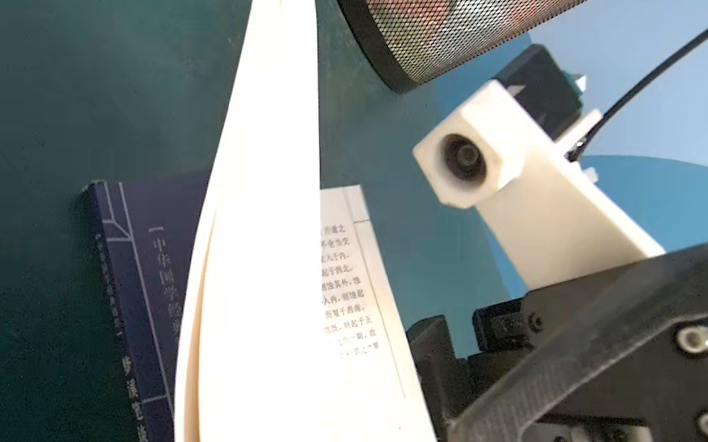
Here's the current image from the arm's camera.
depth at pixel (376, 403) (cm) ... 16.9
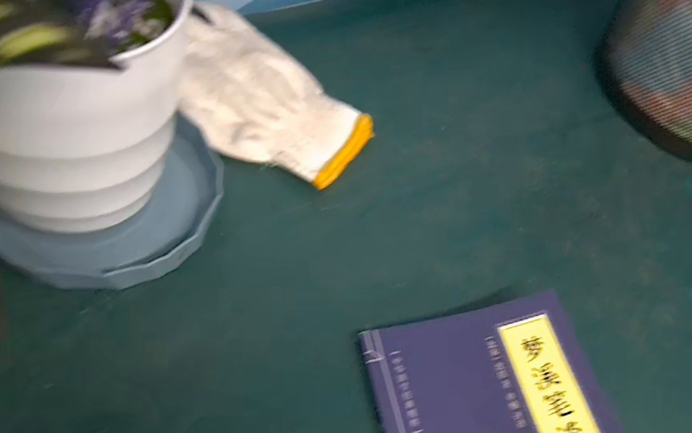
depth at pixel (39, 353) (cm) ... 27.9
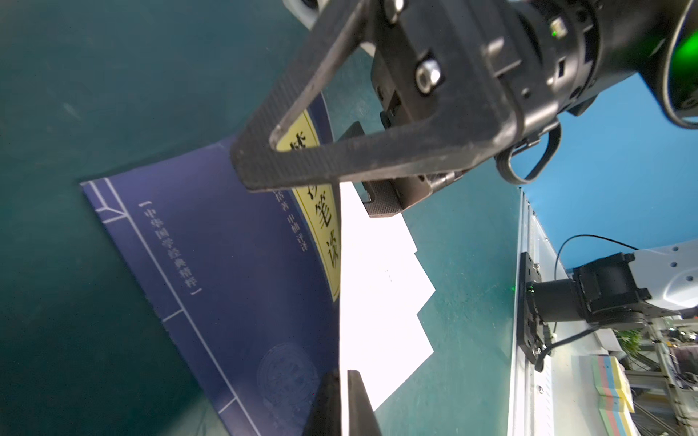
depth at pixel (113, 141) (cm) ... 12.0
